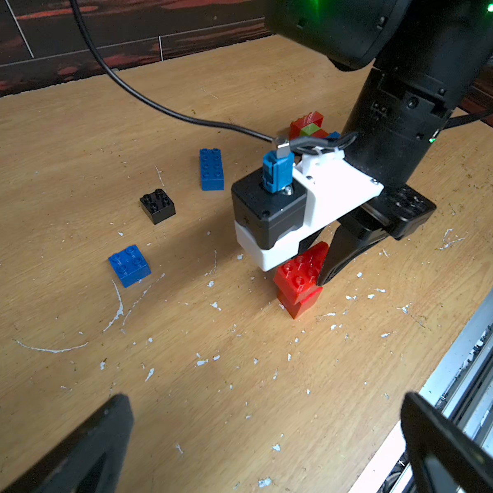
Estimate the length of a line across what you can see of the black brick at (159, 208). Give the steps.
True size ≈ 3.8 cm
Edges: (151, 193), (165, 219)
Size in the image = √((165 − 151)² + (219 − 193)²) = 30 px
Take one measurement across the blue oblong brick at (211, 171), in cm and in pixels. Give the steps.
True size ≈ 6.5 cm
Edges: (210, 148), (212, 190)
Size in the image = √((212 − 210)² + (190 − 148)²) = 42 px
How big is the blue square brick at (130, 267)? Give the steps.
True size ≈ 3.7 cm
Edges: (121, 251), (139, 281)
Size in the image = √((139 − 121)² + (281 − 251)²) = 35 px
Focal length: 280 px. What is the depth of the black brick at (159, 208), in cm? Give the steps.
Distance from the camera = focal length × true size ÷ size in the image = 280 × 3.8 ÷ 30 = 35.5 cm
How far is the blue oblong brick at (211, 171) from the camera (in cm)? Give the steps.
Distance from the camera = focal length × true size ÷ size in the image = 280 × 6.5 ÷ 42 = 43.3 cm
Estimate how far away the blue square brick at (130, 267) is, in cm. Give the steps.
Distance from the camera = focal length × true size ÷ size in the image = 280 × 3.7 ÷ 35 = 29.6 cm
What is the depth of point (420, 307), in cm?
34.1
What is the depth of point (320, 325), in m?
0.312
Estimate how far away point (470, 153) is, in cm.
53.4
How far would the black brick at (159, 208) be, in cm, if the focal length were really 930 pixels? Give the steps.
Distance from the camera = focal length × true size ÷ size in the image = 930 × 3.8 ÷ 30 = 117.8 cm
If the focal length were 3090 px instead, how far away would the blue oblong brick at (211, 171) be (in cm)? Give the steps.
Distance from the camera = focal length × true size ÷ size in the image = 3090 × 6.5 ÷ 42 = 478.2 cm
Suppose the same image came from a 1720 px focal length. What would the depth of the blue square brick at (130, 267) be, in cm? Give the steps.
Distance from the camera = focal length × true size ÷ size in the image = 1720 × 3.7 ÷ 35 = 181.8 cm
